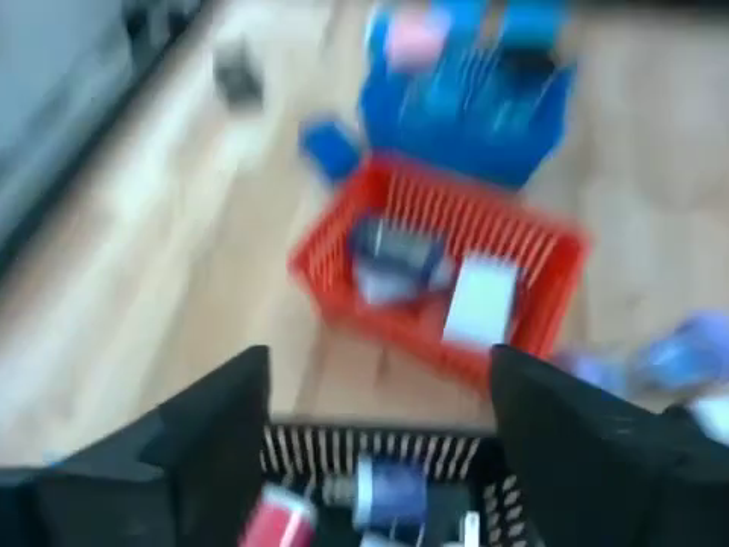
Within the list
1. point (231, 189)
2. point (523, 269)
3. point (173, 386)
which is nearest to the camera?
point (173, 386)

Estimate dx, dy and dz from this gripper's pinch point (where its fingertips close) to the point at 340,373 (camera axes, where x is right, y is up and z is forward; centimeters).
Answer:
(-2.0, -4.3, 20.1)

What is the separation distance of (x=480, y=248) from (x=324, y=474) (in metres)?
0.18

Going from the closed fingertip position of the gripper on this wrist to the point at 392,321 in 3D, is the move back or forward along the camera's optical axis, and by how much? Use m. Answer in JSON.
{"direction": "forward", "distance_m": 0.169}

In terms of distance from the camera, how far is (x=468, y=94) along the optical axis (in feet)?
1.22

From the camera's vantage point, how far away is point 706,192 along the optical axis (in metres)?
0.41

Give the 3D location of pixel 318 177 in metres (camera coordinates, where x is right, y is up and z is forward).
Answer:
(-0.039, 0.080, 0.410)

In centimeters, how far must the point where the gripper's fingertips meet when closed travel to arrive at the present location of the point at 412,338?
17.7

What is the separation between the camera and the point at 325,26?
54.2 cm

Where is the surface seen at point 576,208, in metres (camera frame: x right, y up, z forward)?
(0.165, 0.050, 0.394)

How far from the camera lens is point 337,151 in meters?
0.41

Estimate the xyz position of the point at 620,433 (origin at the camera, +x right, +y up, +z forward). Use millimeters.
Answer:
(34, -22, 67)

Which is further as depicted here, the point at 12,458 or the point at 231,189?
the point at 231,189

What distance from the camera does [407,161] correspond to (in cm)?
41.4

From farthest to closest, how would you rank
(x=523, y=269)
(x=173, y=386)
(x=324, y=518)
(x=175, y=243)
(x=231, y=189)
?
(x=231, y=189) → (x=175, y=243) → (x=523, y=269) → (x=173, y=386) → (x=324, y=518)

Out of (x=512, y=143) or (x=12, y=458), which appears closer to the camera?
(x=12, y=458)

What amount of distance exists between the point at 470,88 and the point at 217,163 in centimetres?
21.4

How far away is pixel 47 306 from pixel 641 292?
41.6 cm

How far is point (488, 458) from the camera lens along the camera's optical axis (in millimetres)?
252

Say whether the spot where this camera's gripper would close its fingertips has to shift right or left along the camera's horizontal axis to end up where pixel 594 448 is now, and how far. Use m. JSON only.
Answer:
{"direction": "right", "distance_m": 0.028}

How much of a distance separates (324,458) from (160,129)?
339 millimetres

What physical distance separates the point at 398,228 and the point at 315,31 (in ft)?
1.03

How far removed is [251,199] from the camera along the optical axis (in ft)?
1.29

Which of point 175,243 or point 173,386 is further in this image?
point 175,243

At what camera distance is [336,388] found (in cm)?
30.4

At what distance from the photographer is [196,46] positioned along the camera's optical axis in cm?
51.7

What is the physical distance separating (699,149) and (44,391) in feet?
1.77
